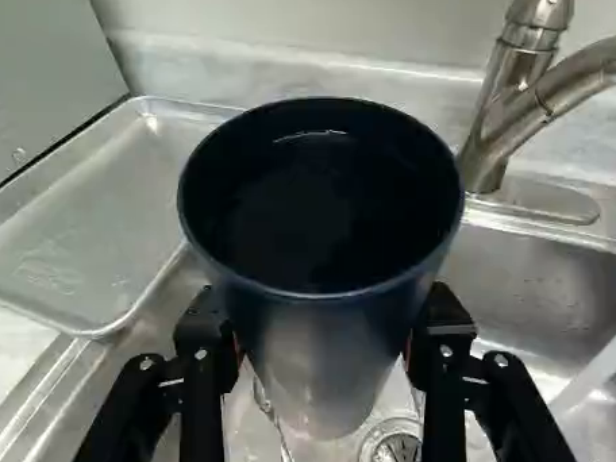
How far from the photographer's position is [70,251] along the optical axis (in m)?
0.310

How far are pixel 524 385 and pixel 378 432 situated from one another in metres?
0.337

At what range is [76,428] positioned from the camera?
0.226 metres

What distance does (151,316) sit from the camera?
0.885 ft

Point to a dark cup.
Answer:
(319, 278)

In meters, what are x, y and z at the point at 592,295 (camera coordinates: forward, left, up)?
(0.326, -0.298, -0.067)

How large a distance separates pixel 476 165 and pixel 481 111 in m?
0.053

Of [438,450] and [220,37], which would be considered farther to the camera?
[220,37]

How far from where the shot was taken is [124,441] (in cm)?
9.9

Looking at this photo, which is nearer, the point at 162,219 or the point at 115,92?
the point at 162,219

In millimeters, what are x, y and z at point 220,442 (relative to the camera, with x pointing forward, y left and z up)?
(98, 25, -62)

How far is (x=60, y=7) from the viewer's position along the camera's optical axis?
1.116 ft

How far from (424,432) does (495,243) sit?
0.942ft

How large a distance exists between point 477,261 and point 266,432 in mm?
314

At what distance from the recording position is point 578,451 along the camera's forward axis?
34.9 cm

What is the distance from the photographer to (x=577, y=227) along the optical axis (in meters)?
0.310

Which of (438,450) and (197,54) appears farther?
(197,54)

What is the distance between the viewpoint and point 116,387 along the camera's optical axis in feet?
0.378
